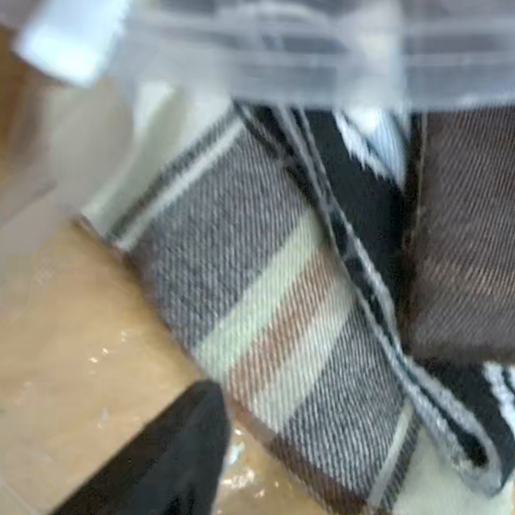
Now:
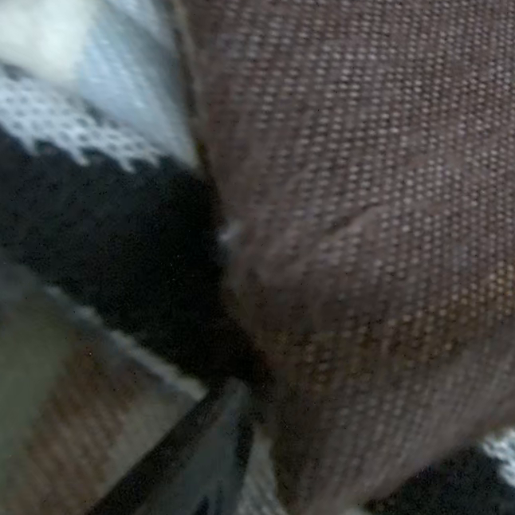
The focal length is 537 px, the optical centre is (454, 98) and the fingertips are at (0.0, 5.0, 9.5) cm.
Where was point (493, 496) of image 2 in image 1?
[485, 395]
